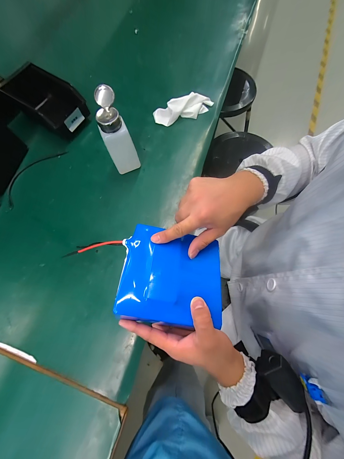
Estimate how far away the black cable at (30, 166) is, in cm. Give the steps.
Opposite edges: (65, 151), (9, 208)
Real size: about 18.6 cm
Size in the image = sqrt((65 - 9)^2 + (208 - 151)^2) = 80 px
Focal length: about 180 px
Distance = focal length * real size / size in the image = 180 * 18.6 / 80 = 41.9 cm
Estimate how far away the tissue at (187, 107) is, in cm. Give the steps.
Opposite edges: (154, 119), (211, 100)
Real size: about 15.2 cm
Size in the image = sqrt((211 - 154)^2 + (119 - 100)^2) = 60 px
Distance = focal length * real size / size in the image = 180 * 15.2 / 60 = 45.6 cm
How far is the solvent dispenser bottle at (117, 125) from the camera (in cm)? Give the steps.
Opposite edges: (97, 86), (129, 172)
Real size: about 18.1 cm
Size in the image = sqrt((129 - 97)^2 + (172 - 86)^2) = 92 px
Distance = focal length * real size / size in the image = 180 * 18.1 / 92 = 35.4 cm
